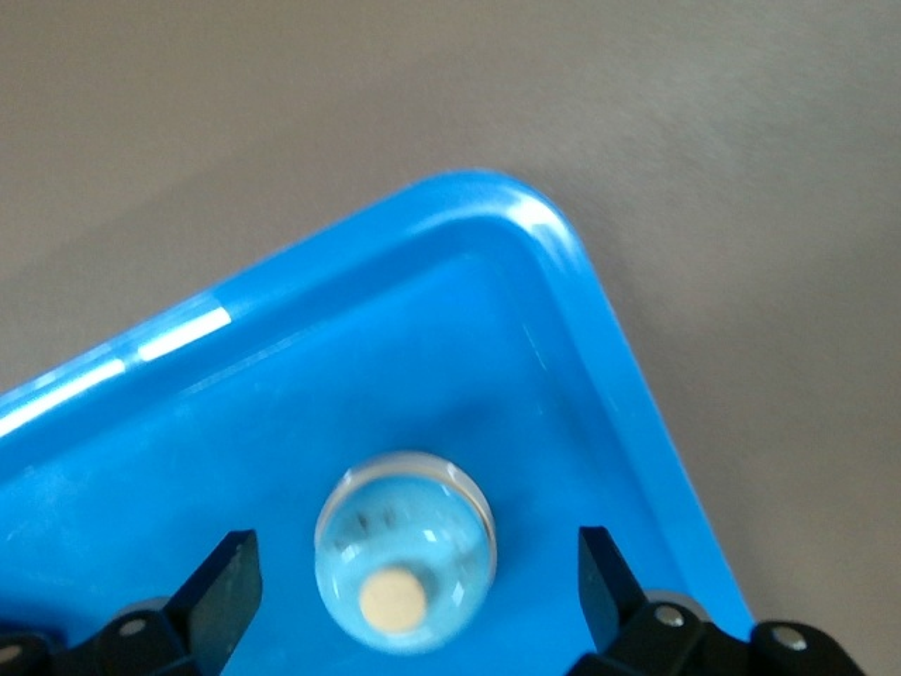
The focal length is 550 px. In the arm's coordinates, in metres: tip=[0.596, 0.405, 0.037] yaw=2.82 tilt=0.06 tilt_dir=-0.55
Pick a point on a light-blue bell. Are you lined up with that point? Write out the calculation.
Light-blue bell: pixel (406, 549)
Where the gripper would land: (419, 530)
Gap right in the image ≈ -0.003 m
Gap up in the image ≈ -0.005 m
Image right, in the arm's axes = (cos(yaw), sin(yaw)) = (cos(2.82), sin(2.82)) = (-0.949, 0.316)
Image up, in the arm's axes = (-sin(yaw), cos(yaw)) = (-0.316, -0.949)
Move = gap right × image right + gap up × image up = -0.003 × (-0.949, 0.316) + (-0.005) × (-0.316, -0.949) = (0.004, 0.004) m
Goal = tip + move = (0.596, 0.405) + (0.004, 0.004) = (0.600, 0.409) m
Length of the move = √(0.004² + 0.004²) = 0.006 m
Lined up (within 0.02 m)? 0.006 < 0.02, so yes
